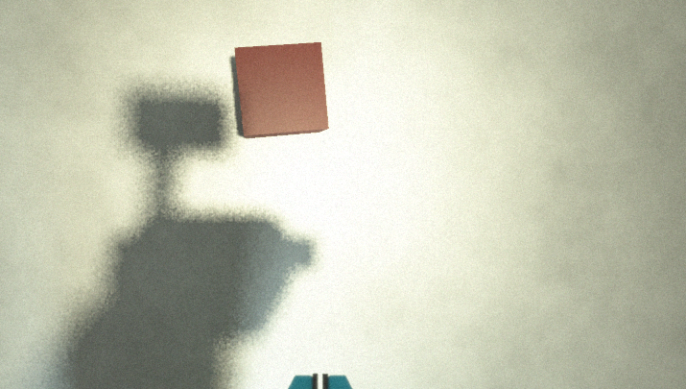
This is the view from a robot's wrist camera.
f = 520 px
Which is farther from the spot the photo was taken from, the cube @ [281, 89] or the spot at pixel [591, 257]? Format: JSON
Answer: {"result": "spot at pixel [591, 257]"}
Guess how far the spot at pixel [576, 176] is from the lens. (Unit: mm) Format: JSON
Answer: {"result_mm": 370}
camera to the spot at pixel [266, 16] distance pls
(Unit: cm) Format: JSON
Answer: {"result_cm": 32.8}
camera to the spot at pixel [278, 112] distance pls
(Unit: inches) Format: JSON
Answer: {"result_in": 11.3}
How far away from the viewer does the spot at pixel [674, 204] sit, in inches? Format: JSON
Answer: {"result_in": 15.1}
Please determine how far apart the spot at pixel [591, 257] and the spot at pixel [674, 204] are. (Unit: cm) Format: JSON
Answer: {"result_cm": 7.4}
